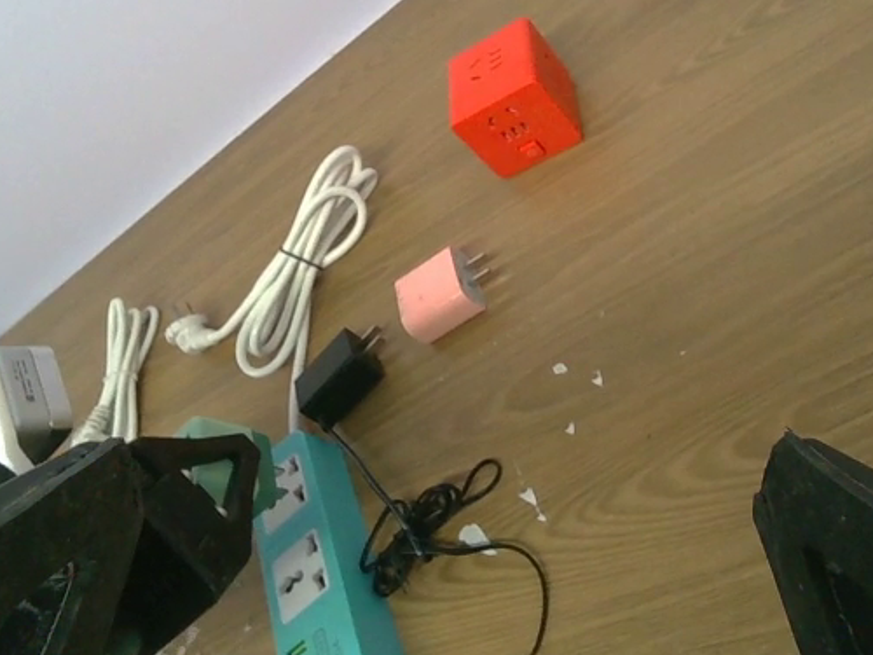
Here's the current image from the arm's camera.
To drag a cursor across this photo from the plug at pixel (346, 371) to the red cube at pixel (512, 100), which way would you move the mouse, left or right?
=> Right
If I put my fingers on the left side of the red cube at pixel (512, 100), from the camera's view, are they between the red cube at pixel (512, 100) and the plug?
=> Yes
If the photo were a map with north at the top, would the teal power strip be south of the red cube at pixel (512, 100)?
=> Yes
If y coordinates were measured upward from the bottom edge of the photo, which of the red cube at pixel (512, 100) or the teal power strip would have the smaller y?
=> The teal power strip
